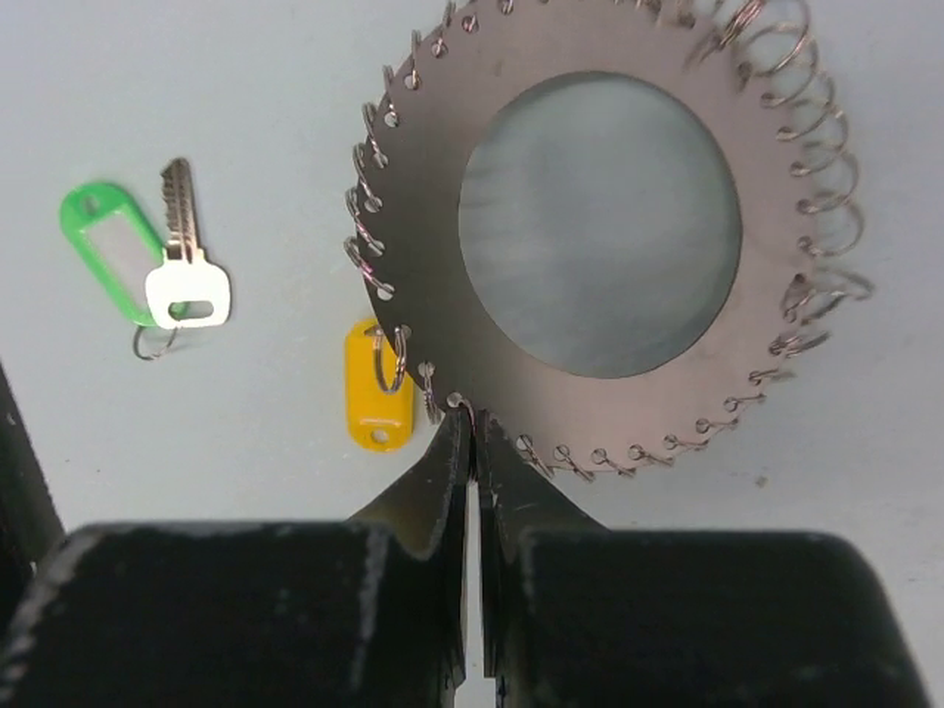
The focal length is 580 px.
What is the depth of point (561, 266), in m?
0.189
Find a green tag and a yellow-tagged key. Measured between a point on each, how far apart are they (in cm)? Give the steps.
Green tag: at (106, 227), depth ~ 18.2 cm
Yellow-tagged key: at (378, 416), depth ~ 19.0 cm
Offset across the image ~ 10.5 cm
Depth offset = 19.0 - 18.2 = 0.8 cm
Total distance = sqrt(offset across the image**2 + depth offset**2) = sqrt(10.5**2 + 0.8**2) = 10.5 cm
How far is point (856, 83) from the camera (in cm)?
17.9
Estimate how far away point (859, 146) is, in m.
0.183
